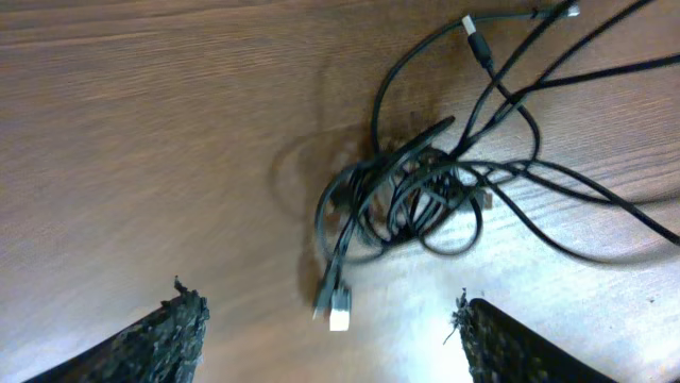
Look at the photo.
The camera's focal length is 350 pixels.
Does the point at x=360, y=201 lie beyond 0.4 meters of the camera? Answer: No
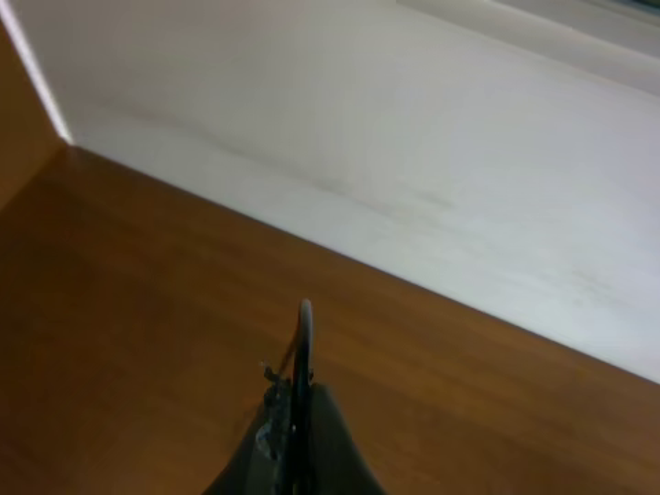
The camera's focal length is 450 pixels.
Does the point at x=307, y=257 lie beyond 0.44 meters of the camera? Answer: Yes
